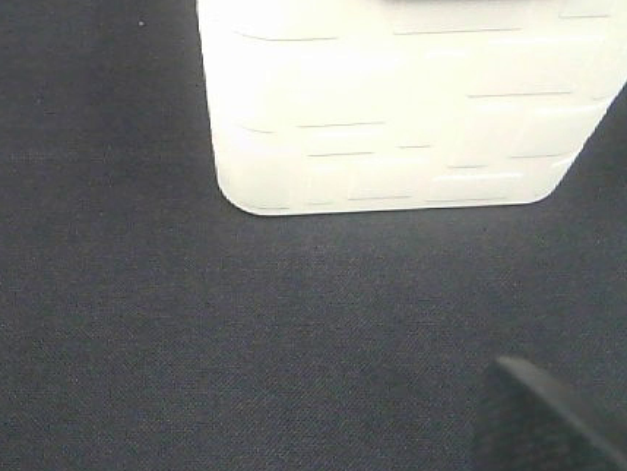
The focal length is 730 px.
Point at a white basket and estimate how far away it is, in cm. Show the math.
Pixel: (427, 95)
Opposite edges: (206, 66), (626, 78)
Apparent size = sqrt((626 - 206)**2 + (78 - 66)**2) = 420 px
Actual size ~ 20.7 cm
Depth = focal length * actual size / apparent size = 730 * 20.7 / 420 = 36.0 cm
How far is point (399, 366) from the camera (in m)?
0.385
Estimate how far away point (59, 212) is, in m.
0.450
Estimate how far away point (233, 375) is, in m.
0.382
